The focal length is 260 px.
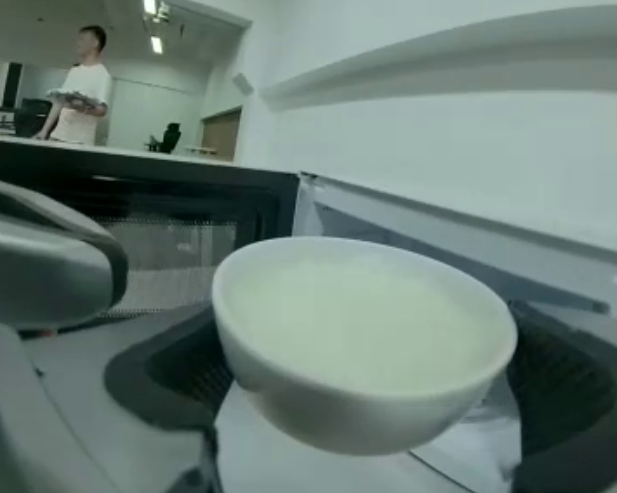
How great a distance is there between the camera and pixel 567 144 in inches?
15.19

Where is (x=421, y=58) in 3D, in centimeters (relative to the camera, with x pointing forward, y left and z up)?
(69.1, -37.1, 64.6)

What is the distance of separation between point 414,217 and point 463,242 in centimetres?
3.8

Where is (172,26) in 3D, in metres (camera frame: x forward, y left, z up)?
(3.392, 2.550, 3.476)

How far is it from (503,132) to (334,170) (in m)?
0.821

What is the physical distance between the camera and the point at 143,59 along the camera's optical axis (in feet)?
15.111

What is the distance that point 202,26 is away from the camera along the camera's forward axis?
338.5 centimetres

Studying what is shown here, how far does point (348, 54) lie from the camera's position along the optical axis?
86.6 centimetres

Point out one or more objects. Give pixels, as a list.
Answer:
- person (84, 87)
- bowl (362, 341)

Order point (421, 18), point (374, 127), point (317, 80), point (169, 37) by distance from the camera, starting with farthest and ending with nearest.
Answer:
point (169, 37)
point (317, 80)
point (374, 127)
point (421, 18)

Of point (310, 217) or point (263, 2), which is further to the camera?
point (263, 2)

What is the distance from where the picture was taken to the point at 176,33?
3709 mm

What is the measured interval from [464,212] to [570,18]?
63.7 centimetres

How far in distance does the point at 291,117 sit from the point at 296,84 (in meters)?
0.259

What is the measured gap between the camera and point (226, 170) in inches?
9.29

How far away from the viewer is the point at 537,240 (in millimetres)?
105

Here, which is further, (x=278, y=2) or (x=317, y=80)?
(x=278, y=2)

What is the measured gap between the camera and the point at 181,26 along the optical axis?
134.58 inches
